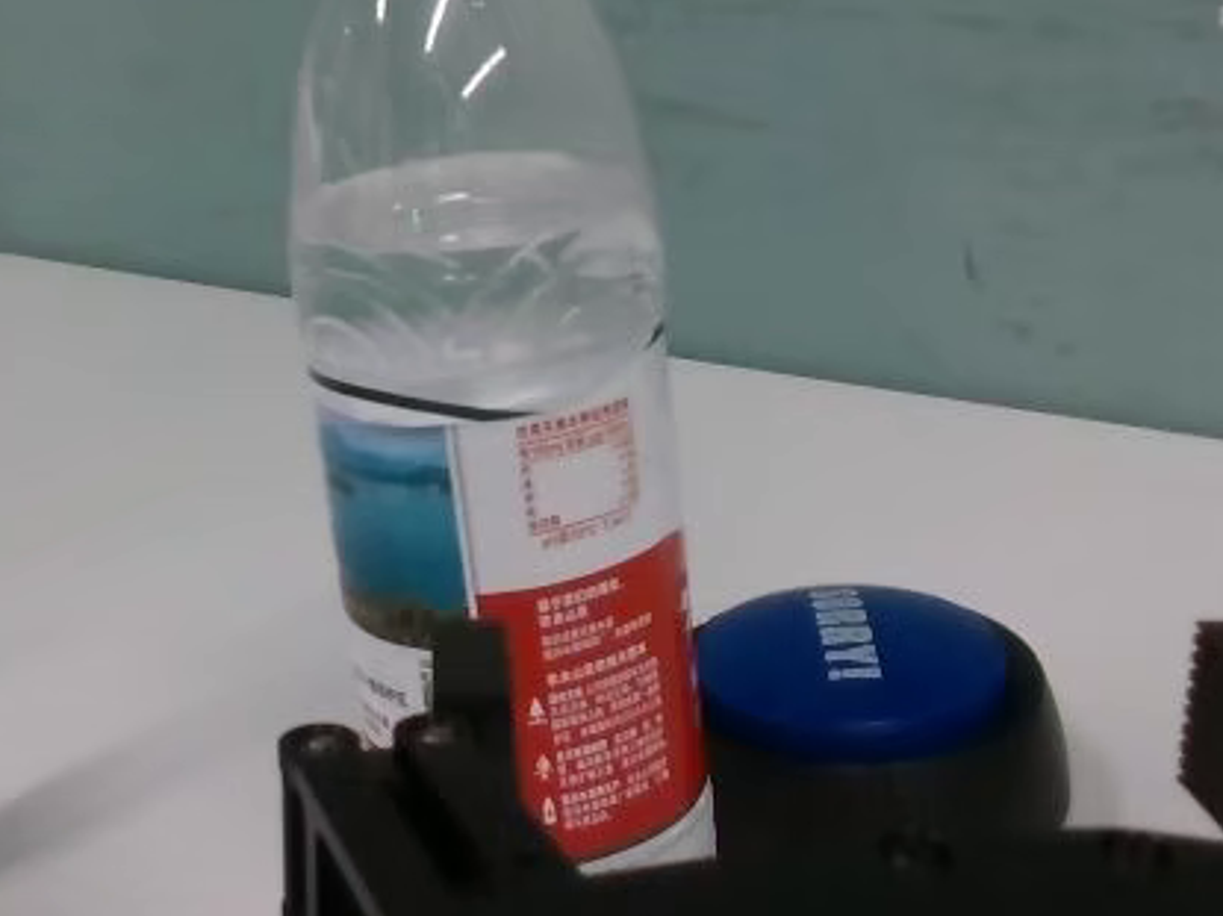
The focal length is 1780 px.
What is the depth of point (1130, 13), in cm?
53.1
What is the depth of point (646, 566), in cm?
30.6
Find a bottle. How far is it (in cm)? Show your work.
Location: (472, 198)
Edges: (301, 316), (662, 286)
Span in pixels = √((662 − 301)² + (316 − 286)²) = 362 px
Physical span ≈ 6.1 cm
Distance from the camera = focal length × physical span / span in pixels = 1780 × 6.1 / 362 = 30.0 cm
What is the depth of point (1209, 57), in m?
0.519
